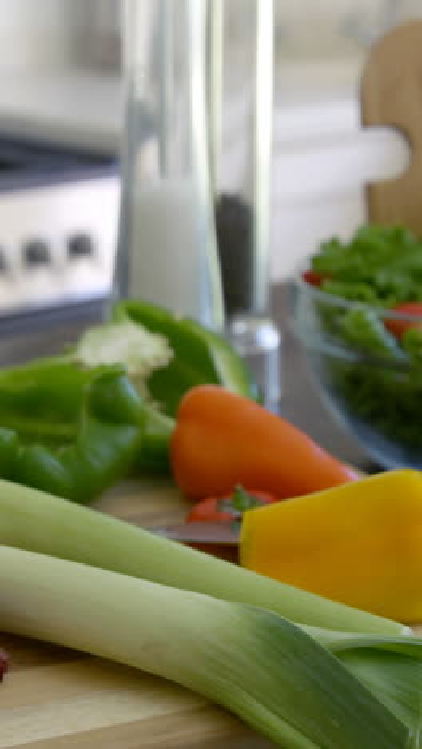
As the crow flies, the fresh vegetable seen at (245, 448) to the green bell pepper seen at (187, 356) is 10.7cm.
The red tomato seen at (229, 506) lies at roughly 96.5cm from the camera.
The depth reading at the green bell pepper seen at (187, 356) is 108.7cm.
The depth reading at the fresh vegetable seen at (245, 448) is 99.5cm.
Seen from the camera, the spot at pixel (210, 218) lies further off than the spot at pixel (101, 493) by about 19.6cm.
